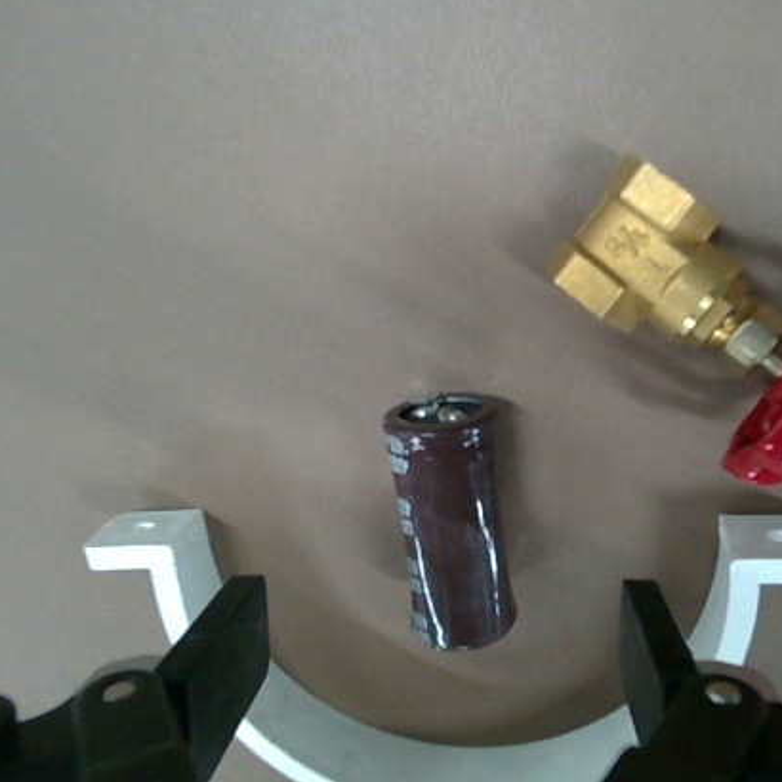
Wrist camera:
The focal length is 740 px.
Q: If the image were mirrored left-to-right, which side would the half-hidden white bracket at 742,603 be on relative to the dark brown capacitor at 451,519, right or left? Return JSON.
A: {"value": "left"}
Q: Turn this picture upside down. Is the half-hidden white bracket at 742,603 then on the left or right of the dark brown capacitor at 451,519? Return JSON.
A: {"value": "left"}
